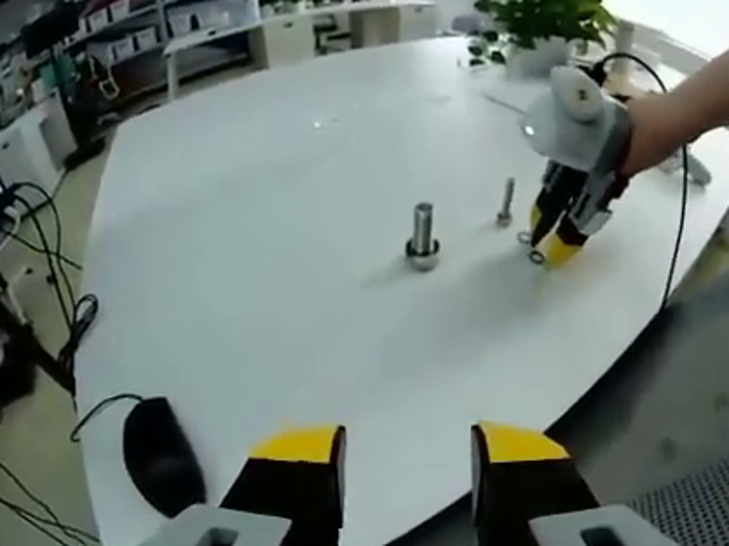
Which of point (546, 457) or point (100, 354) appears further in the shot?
point (100, 354)

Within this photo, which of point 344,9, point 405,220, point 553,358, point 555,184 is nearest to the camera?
point 553,358

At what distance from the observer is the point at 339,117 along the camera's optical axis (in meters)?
0.67

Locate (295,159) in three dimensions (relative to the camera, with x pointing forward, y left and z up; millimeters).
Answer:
(561, 111, 178)

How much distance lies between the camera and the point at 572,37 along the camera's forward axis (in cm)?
73.4

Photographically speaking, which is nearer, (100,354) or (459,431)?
(459,431)

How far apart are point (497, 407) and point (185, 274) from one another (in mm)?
359

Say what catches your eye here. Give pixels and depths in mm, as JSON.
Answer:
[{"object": "thinner grey bolt", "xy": [506, 199], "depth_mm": 391}, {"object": "upright thick threaded steel stud", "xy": [422, 236], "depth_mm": 348}, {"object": "round white tabletop", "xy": [257, 259], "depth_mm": 408}]

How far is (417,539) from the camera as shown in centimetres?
20.6

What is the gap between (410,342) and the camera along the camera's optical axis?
12.42 inches

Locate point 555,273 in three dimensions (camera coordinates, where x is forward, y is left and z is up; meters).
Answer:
(0.351, -0.199, -0.001)

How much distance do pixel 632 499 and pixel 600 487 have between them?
1.25 inches

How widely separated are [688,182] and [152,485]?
84.8cm

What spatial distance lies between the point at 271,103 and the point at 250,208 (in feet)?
1.42

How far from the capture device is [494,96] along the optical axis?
713 mm

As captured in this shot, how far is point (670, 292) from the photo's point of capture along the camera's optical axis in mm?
312

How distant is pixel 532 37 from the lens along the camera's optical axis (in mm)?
775

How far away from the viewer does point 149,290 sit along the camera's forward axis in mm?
389
